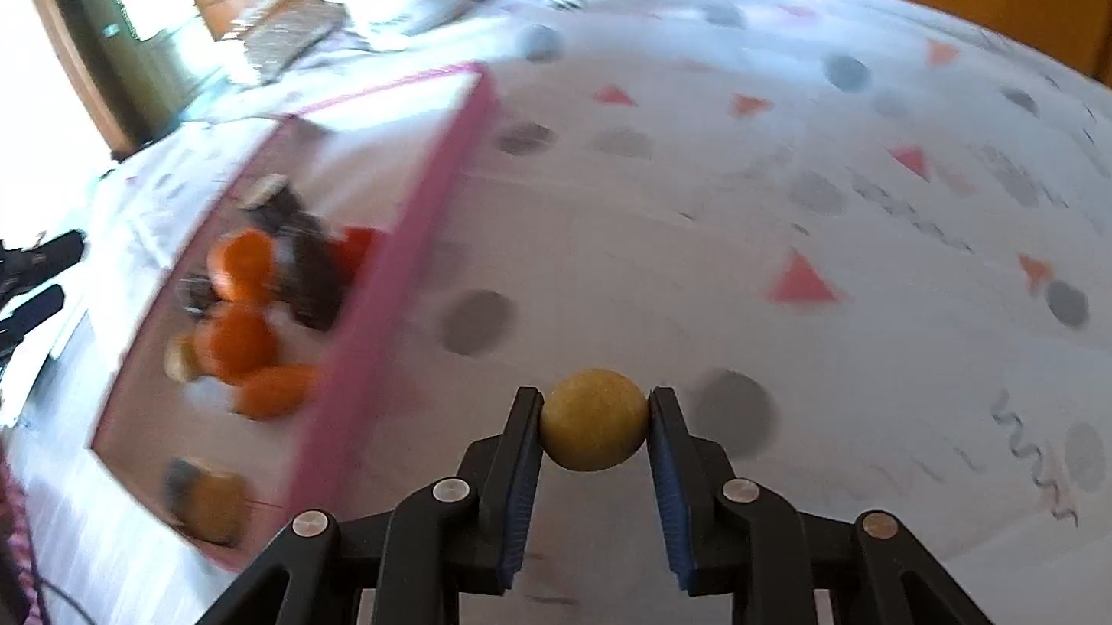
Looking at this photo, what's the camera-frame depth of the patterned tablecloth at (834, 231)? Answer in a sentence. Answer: It's about 187 millimeters away.
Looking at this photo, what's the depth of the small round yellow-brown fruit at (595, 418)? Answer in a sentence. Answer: It's about 102 millimeters away.
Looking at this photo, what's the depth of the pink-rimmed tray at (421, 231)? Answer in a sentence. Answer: It's about 203 millimeters away.
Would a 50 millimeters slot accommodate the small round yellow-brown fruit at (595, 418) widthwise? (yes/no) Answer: yes
